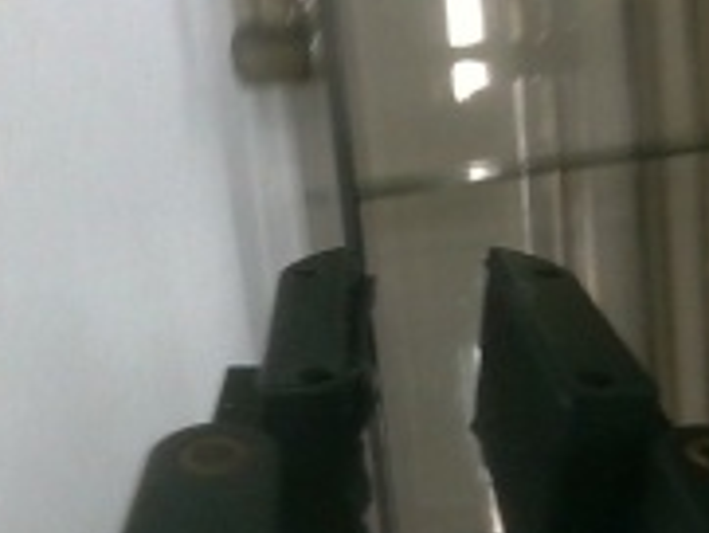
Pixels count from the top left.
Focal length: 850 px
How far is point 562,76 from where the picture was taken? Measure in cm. 16.2
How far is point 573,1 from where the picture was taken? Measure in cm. 16.1
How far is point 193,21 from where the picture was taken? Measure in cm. 14.1
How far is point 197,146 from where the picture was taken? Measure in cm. 14.4
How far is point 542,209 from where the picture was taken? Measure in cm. 16.4
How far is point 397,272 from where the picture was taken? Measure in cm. 15.7
